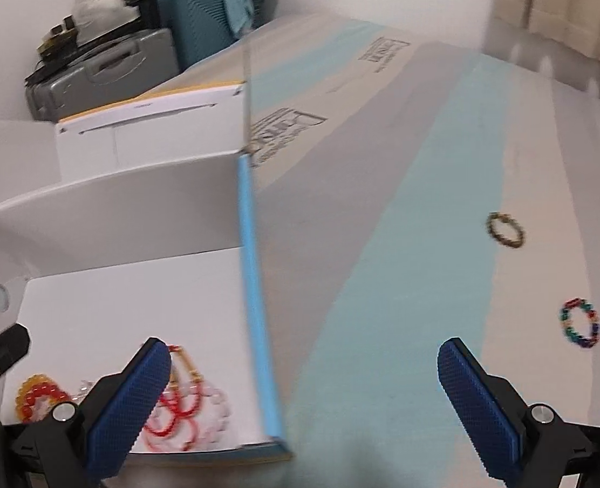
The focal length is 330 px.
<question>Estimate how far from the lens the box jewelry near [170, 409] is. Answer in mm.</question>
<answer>~243 mm.</answer>
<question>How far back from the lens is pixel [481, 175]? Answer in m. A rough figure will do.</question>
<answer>~0.46 m.</answer>
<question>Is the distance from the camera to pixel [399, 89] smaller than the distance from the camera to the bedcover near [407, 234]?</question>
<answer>No.</answer>
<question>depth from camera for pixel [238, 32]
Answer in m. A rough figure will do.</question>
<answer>~1.02 m.</answer>
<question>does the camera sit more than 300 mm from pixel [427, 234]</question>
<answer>Yes.</answer>
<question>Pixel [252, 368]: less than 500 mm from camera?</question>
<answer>Yes.</answer>
